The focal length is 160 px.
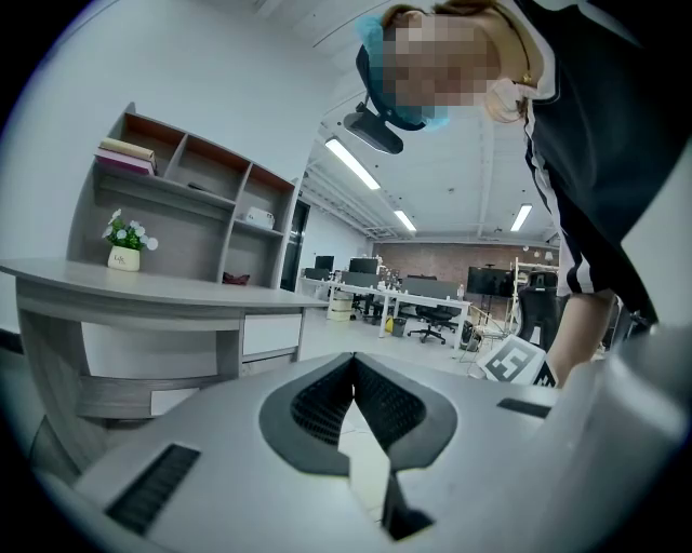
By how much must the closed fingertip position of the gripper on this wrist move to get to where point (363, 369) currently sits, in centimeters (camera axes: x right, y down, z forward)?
(-0.1, 0.5, -1.8)

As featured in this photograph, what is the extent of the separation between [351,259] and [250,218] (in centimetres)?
278.4

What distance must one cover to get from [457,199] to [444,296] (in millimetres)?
2433

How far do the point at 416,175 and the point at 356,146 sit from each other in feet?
4.147

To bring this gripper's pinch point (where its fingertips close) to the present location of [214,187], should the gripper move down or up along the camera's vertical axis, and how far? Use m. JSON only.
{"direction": "up", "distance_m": 0.457}

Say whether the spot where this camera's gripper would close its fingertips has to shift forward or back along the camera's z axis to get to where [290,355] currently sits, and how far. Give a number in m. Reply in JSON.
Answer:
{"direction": "forward", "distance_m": 0.452}

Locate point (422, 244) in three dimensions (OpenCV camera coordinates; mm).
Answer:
(2345, -993, 5163)

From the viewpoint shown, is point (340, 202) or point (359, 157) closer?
point (359, 157)

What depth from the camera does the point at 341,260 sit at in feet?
17.364

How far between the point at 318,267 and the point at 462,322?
327.4 centimetres

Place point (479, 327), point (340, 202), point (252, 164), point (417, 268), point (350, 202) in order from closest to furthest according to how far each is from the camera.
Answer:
point (252, 164) → point (479, 327) → point (350, 202) → point (340, 202) → point (417, 268)

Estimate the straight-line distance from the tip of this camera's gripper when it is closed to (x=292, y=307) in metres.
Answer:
0.475

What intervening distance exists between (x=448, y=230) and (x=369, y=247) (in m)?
2.863

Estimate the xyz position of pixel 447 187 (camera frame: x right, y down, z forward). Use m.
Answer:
(1.927, -1.766, 2.816)

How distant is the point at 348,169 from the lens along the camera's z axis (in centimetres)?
283.1

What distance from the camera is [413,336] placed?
9.784 feet

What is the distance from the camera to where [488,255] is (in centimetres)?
405.3

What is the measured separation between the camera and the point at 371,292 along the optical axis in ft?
9.301

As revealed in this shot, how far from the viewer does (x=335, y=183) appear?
3257 mm

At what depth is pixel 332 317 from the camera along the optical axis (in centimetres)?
348.3

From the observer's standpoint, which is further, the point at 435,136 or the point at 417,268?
the point at 417,268

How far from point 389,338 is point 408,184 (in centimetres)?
305.7

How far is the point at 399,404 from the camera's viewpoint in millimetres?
61

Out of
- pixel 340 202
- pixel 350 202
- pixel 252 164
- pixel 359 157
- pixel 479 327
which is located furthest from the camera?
pixel 340 202

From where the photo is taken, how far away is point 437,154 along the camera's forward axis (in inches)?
82.63

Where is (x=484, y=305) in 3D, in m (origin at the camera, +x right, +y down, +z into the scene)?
(3.836, 0.891, 3.925)

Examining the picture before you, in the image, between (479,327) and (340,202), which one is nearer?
(479,327)
